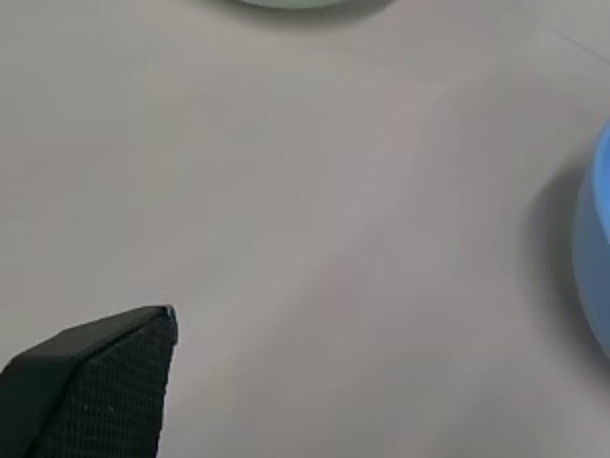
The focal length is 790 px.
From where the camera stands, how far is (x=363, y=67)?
32.1 centimetres

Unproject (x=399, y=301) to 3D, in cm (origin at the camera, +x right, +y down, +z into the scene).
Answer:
(3.0, 2.3, 24.9)

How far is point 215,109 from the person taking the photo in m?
0.29

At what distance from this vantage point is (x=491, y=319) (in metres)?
0.25

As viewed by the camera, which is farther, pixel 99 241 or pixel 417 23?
pixel 417 23

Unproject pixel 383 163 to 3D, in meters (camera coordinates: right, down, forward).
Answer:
(0.029, -0.024, 0.288)

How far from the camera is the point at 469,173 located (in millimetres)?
293

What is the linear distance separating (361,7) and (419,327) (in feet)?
0.54

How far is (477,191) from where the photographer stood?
289mm

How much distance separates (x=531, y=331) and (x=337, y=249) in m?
0.07

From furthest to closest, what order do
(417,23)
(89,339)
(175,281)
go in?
(417,23) > (175,281) > (89,339)

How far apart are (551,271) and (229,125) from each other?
0.12m

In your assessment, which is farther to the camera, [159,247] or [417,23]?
[417,23]

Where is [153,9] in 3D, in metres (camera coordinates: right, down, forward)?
(-0.059, -0.087, 0.318)

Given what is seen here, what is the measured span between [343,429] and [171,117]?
0.13 metres

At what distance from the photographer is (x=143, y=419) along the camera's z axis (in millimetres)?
92

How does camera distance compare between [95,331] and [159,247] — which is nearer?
[95,331]

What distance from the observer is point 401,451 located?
0.22 m

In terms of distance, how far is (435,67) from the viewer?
0.33m

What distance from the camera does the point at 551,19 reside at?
38.1cm

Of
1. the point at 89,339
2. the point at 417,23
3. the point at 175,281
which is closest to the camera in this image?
the point at 89,339

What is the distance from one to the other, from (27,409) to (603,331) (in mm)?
187

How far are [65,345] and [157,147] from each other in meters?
0.19
